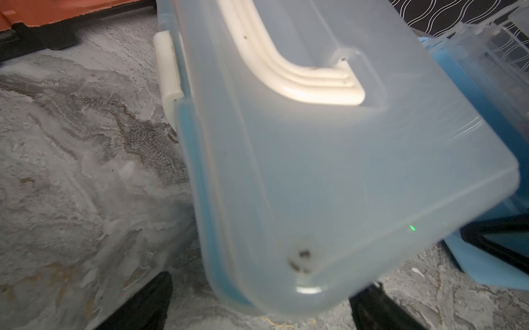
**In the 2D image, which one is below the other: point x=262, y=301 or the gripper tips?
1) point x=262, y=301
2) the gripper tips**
1

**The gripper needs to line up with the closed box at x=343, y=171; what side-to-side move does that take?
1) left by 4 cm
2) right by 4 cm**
2

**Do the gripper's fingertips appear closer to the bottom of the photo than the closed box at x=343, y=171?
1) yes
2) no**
1

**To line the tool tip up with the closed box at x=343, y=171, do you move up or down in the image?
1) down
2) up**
2

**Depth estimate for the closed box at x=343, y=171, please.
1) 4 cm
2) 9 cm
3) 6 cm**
2

